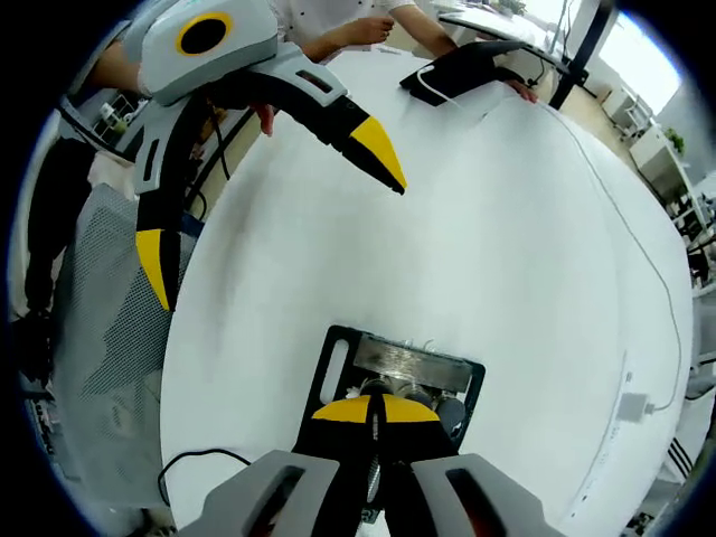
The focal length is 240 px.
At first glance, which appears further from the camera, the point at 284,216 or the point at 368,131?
the point at 284,216

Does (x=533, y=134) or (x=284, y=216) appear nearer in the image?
(x=284, y=216)

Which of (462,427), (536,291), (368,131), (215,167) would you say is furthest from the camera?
(215,167)

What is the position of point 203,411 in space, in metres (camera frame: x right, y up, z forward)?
(-0.172, -0.134, 0.175)

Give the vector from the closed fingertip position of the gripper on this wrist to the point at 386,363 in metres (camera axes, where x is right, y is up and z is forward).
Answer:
(0.007, 0.011, 0.019)

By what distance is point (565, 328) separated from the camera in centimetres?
18.5

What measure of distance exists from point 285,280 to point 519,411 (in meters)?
0.255

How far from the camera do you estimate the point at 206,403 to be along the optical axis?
0.177 meters

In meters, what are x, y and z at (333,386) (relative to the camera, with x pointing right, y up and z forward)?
(-0.028, -0.085, 0.180)

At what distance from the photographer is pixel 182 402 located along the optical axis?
17.7cm

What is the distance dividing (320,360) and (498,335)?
15.7 centimetres

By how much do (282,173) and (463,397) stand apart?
0.944ft

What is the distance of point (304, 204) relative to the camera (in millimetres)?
222

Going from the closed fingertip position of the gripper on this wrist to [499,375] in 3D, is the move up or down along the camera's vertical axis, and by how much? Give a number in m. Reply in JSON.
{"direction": "down", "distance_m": 0.022}

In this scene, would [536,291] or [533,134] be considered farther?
[533,134]

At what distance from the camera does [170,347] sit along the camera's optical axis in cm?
19.1

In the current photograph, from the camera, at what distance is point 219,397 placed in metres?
0.179

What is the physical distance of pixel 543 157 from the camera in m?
0.237

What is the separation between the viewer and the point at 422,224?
21.3 cm

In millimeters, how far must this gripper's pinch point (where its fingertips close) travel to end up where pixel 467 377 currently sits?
63

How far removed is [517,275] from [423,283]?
9.8cm

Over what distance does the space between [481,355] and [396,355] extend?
0.091m

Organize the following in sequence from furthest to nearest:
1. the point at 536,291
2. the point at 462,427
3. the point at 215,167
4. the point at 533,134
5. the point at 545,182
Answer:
1. the point at 215,167
2. the point at 533,134
3. the point at 545,182
4. the point at 536,291
5. the point at 462,427

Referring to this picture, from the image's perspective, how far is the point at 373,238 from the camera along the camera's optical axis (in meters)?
0.211

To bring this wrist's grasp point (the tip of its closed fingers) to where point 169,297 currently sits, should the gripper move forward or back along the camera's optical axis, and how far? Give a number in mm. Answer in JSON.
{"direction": "back", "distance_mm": 25}

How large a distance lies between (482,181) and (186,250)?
1.159 ft

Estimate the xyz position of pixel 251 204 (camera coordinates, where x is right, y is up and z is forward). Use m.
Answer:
(-0.127, 0.085, 0.225)
